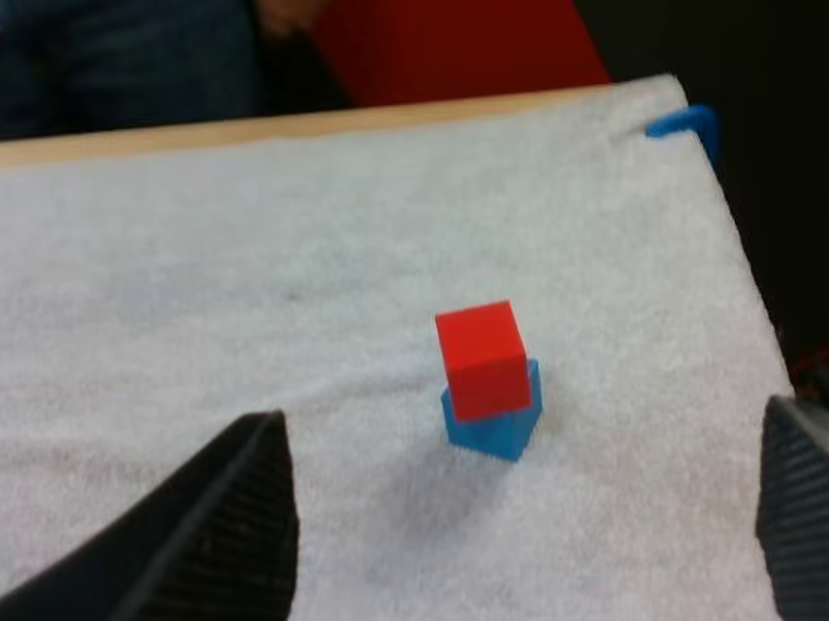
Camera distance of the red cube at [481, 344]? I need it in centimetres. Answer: 44.3 centimetres
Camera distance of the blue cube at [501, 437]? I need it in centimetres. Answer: 47.6 centimetres
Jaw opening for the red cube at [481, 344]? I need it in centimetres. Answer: 3.8 centimetres
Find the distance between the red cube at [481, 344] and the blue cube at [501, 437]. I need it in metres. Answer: 0.061 metres
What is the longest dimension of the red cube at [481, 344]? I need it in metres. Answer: 0.054 metres
